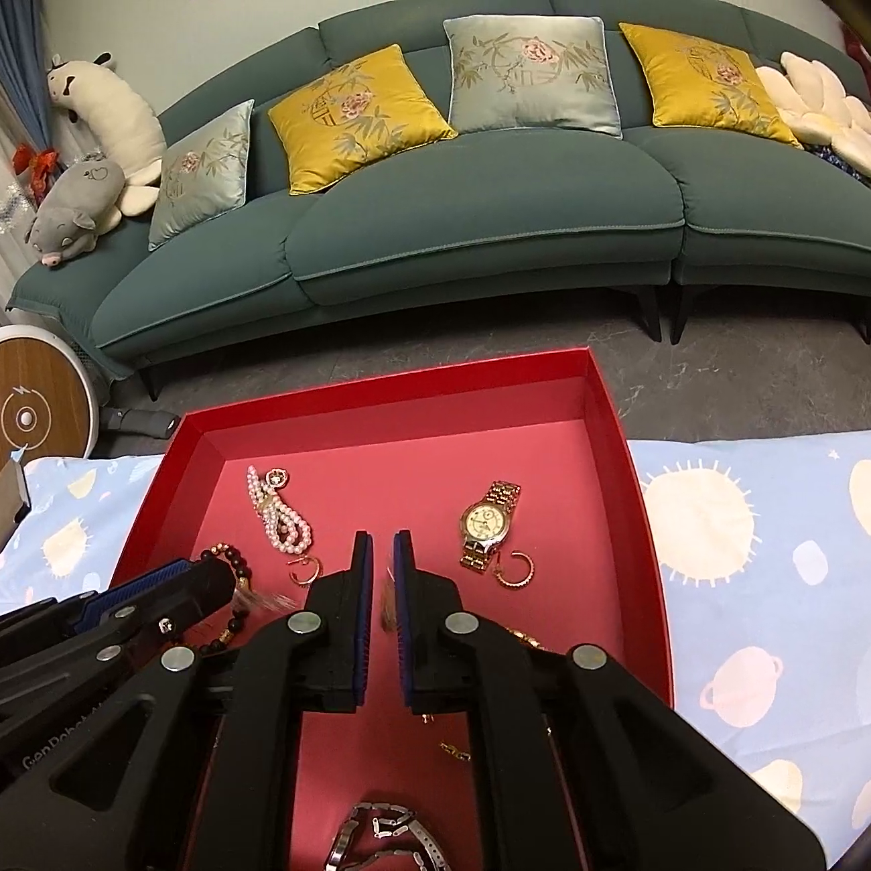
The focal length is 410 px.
<question>Report the longest visible dimension of the gold watch seen at 486,521.
A: 26 mm
B: 43 mm</question>
<answer>B</answer>
